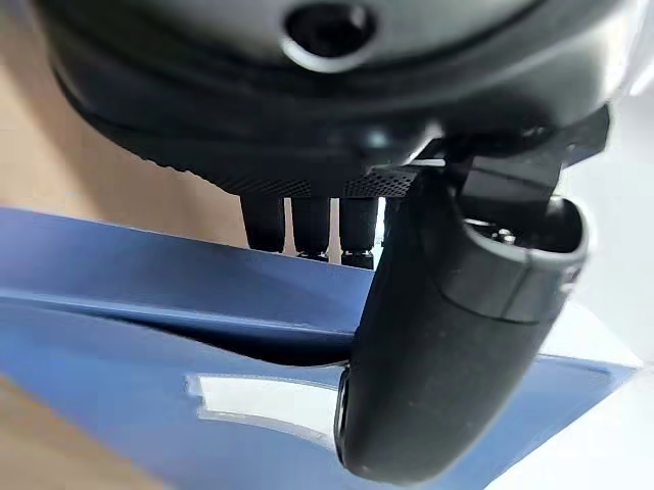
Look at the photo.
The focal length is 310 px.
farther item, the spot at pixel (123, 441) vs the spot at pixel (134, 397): spot at pixel (123, 441)
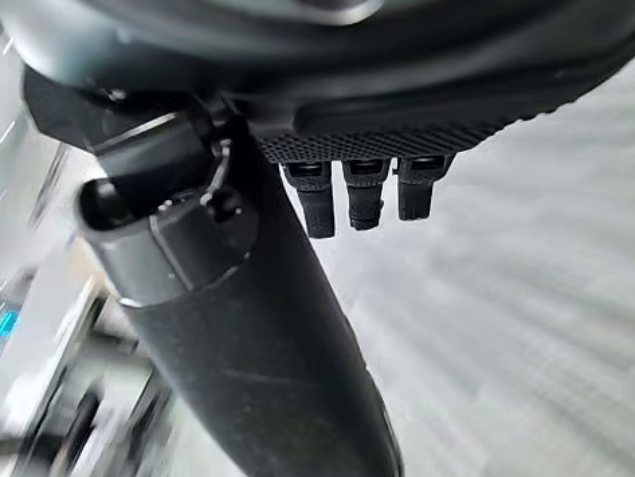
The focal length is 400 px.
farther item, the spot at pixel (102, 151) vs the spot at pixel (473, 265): spot at pixel (473, 265)
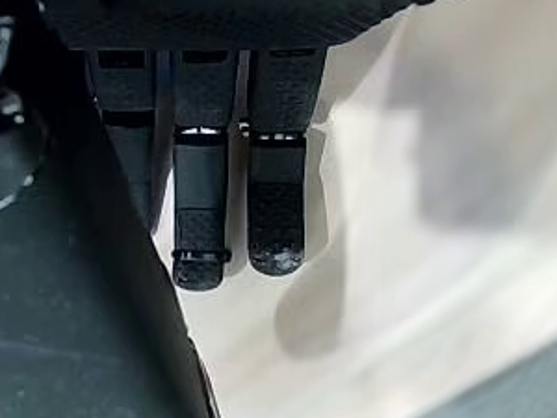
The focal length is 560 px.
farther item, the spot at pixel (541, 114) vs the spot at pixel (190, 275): spot at pixel (190, 275)
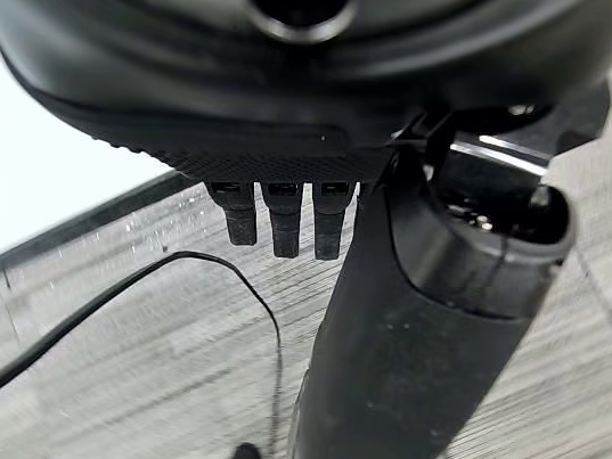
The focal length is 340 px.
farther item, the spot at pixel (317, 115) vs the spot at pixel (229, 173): spot at pixel (229, 173)
